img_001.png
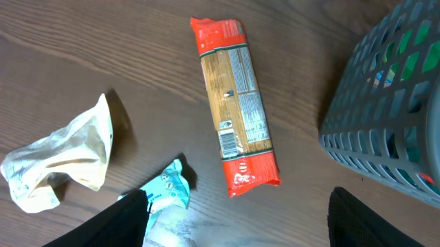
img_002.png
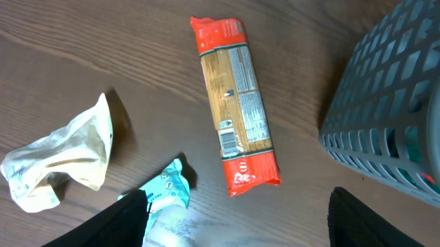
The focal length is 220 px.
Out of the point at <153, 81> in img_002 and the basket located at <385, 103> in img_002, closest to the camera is the basket located at <385, 103> in img_002.
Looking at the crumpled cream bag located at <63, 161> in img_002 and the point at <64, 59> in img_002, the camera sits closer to the crumpled cream bag located at <63, 161> in img_002.
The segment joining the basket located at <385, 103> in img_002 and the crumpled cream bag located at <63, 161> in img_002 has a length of 41.8 centimeters.
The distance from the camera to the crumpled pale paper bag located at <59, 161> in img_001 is 33.7 centimeters.
